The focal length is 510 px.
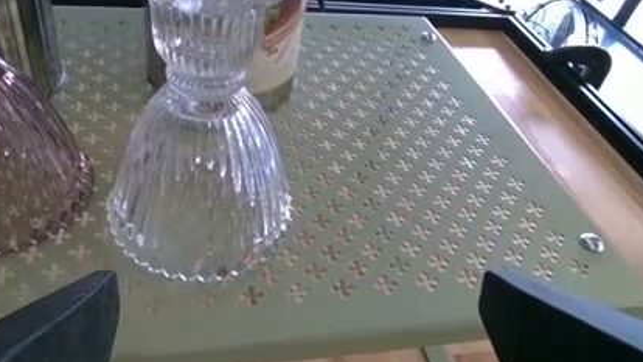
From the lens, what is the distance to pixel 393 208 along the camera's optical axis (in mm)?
205

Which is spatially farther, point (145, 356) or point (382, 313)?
point (382, 313)

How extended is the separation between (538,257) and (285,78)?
135mm

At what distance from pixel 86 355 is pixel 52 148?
104 mm

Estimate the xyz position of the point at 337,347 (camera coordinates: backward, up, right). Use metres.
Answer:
(-0.157, -0.052, 0.005)

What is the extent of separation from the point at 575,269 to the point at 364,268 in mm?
82

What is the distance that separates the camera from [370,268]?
0.18 meters

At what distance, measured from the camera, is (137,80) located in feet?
0.79

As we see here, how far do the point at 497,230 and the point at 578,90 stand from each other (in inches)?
19.38

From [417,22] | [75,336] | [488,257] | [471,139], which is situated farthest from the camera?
[417,22]

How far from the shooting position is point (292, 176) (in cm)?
21.0

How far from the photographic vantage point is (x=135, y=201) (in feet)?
0.47

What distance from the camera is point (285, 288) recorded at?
0.16 meters

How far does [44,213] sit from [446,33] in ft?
2.15

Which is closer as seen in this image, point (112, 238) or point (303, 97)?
point (112, 238)

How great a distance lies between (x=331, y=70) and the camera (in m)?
0.28

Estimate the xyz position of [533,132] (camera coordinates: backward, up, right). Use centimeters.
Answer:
(-56.5, 5.0, 22.2)

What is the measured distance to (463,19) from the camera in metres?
0.73

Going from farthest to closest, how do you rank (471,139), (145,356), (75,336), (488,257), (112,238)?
(471,139)
(488,257)
(112,238)
(145,356)
(75,336)

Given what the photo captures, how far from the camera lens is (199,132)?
0.13 meters

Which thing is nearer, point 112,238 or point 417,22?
point 112,238

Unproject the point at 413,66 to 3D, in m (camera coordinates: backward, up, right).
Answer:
(-0.298, 0.065, 0.052)

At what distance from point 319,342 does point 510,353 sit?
0.07 metres
